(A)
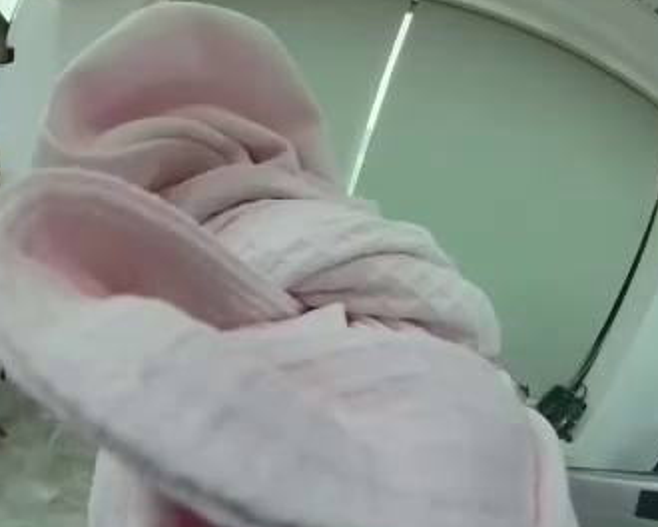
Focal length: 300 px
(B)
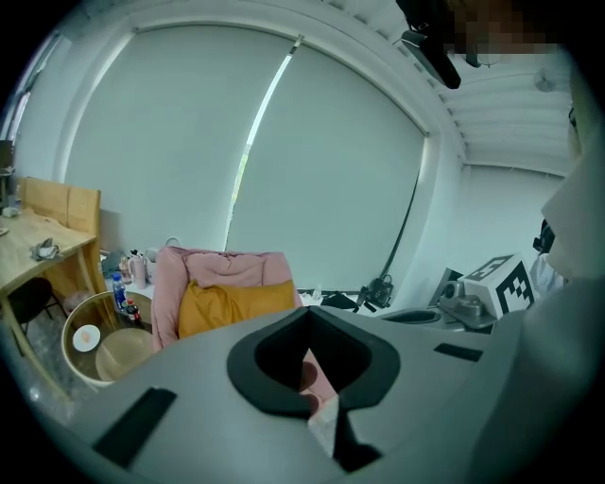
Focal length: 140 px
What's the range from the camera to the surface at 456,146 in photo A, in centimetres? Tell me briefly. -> Maybe 158 cm.
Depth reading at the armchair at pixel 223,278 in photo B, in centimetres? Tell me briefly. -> Roughly 58 cm.
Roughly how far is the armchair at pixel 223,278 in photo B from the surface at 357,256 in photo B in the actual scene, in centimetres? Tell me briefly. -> Estimated: 117 cm.
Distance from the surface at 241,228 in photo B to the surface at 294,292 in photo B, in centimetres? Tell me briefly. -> Looks like 55 cm.
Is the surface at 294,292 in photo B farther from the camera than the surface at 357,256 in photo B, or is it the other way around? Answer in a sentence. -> The farther one is the surface at 357,256 in photo B.
